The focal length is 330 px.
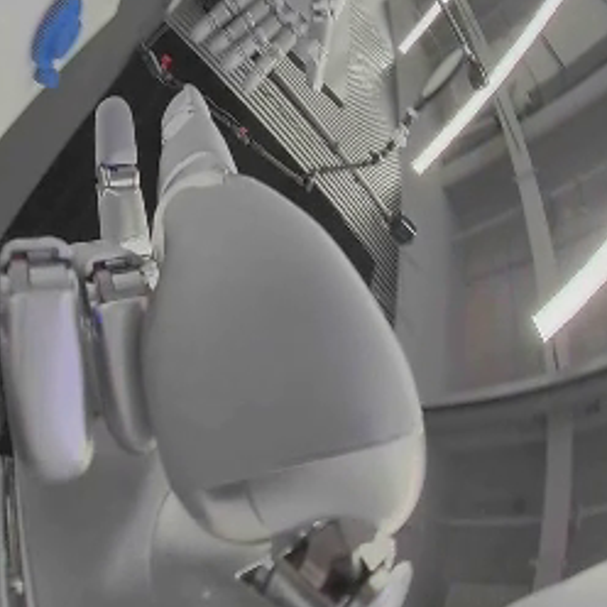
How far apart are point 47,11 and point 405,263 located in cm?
252.2

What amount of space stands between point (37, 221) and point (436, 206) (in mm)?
3188

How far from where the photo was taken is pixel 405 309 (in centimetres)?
240.5

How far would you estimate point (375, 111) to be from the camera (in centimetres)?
241.8

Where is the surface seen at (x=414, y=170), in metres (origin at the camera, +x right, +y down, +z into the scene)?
(1.036, -0.883, 2.872)

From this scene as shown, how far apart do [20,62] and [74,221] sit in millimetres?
824

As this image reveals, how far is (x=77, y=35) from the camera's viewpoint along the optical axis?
0.193 m

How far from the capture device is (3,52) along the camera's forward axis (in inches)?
5.02

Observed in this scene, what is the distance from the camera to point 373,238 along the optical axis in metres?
2.167

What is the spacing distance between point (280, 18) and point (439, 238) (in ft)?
9.877

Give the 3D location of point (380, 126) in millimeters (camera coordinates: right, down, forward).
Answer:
(653, -1051, 2455)

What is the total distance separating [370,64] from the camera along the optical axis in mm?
2467

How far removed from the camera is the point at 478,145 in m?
3.170

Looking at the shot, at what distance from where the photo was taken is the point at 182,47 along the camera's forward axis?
0.902 metres

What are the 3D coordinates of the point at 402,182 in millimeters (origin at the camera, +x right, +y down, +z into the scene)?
(843, -742, 2667)

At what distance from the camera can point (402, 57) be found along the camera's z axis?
292.2 cm
